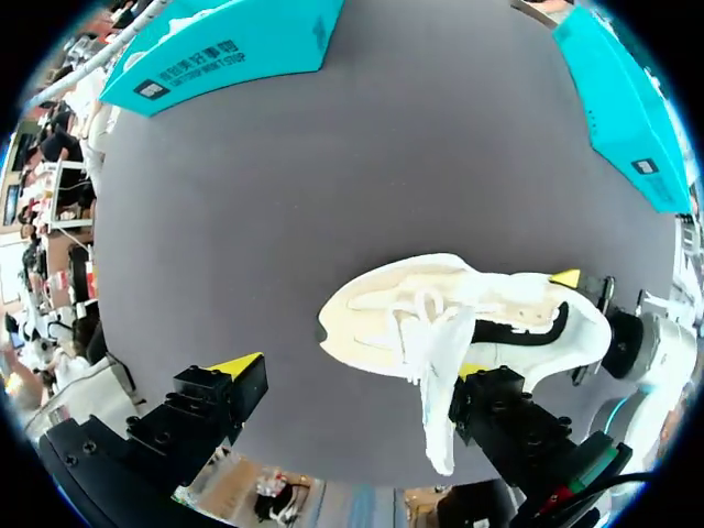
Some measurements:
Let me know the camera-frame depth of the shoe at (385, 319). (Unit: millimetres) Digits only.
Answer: 170
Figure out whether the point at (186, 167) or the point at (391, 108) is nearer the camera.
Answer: point at (391, 108)
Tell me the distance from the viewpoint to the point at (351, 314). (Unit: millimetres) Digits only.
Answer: 180
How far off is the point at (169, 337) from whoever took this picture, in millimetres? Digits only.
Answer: 291
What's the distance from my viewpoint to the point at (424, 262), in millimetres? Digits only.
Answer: 209
